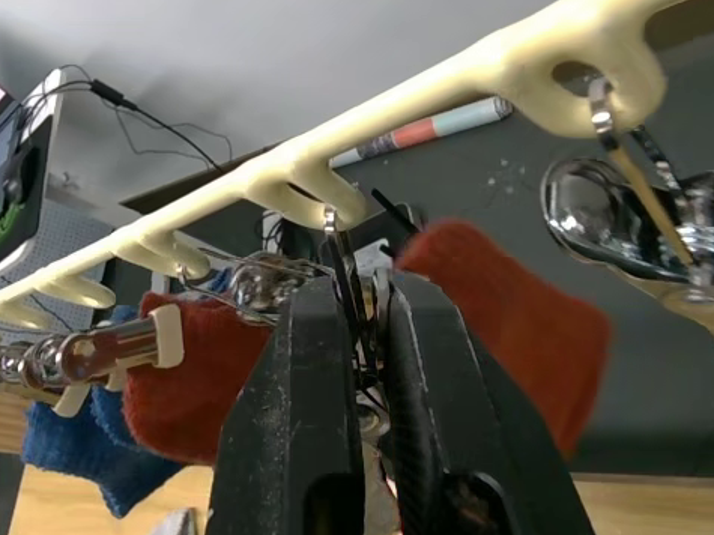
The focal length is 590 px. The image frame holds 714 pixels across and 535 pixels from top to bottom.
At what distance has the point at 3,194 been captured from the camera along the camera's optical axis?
0.982m

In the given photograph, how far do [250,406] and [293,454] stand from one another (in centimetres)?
1.0

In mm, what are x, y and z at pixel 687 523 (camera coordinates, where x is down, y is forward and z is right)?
(113, 277, 145)

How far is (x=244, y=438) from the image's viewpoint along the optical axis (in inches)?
2.63

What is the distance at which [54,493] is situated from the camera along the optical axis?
1.827 ft

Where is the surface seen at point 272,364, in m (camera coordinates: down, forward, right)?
(0.012, 0.075, -0.011)

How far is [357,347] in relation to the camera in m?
0.097

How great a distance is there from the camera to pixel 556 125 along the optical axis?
92 mm

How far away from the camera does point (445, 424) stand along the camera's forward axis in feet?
0.222

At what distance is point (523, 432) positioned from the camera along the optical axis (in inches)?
2.71

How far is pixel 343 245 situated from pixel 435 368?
0.032 metres

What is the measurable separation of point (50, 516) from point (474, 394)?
0.612 m

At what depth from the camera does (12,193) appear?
0.917 meters

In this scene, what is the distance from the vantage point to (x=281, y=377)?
0.235 ft

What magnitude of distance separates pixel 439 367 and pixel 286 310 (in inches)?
0.94

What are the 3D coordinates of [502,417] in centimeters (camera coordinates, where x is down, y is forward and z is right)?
(1.7, 7.0, 1.7)
